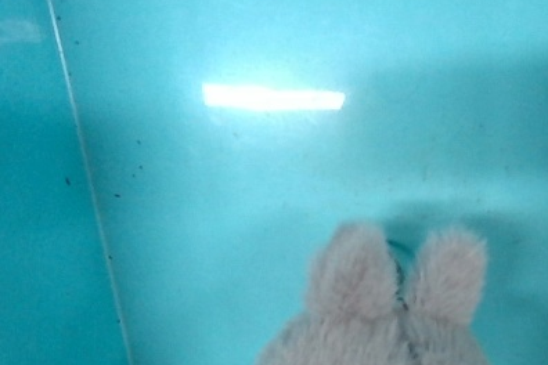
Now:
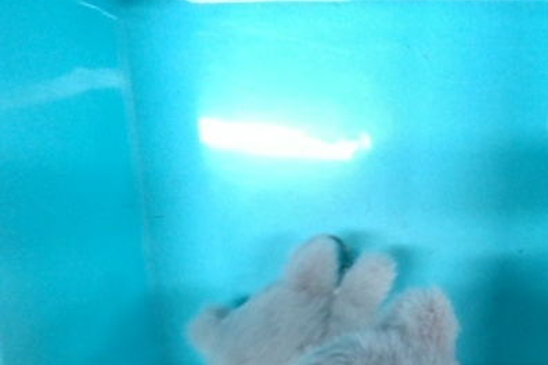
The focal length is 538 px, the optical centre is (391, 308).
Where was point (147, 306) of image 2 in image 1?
[109, 324]
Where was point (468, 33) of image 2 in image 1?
out of view
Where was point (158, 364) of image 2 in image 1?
out of view
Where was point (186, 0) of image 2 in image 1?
out of view
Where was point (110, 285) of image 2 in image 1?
[39, 304]
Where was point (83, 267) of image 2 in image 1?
out of view
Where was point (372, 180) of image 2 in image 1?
[429, 131]
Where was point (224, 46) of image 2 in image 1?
out of view
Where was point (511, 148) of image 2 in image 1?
out of view
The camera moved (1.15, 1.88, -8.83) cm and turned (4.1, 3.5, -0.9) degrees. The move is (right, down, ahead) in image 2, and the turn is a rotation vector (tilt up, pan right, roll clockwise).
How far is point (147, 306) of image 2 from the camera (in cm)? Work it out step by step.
In image 1: (109, 324)
Lens distortion: small
Without the rotation = (109, 324) rotated by (-4.1, -3.5, 0.9) degrees = (64, 359)
Parallax in x = 64 - 147 = -83 px
Pixels from centre = 64 - 391 = -327 px
Depth = (focal length * move right - pixels from centre * move ahead) / parallax = (538 * 1.15 - (-327) * (-8.83)) / (-83) = (618.7 - 2887.41) / (-83) = -2268.71 / (-83) = 27.3 cm
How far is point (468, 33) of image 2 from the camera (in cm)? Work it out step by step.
In image 1: out of view, so can't triangulate
Depth ~ 23.9 cm
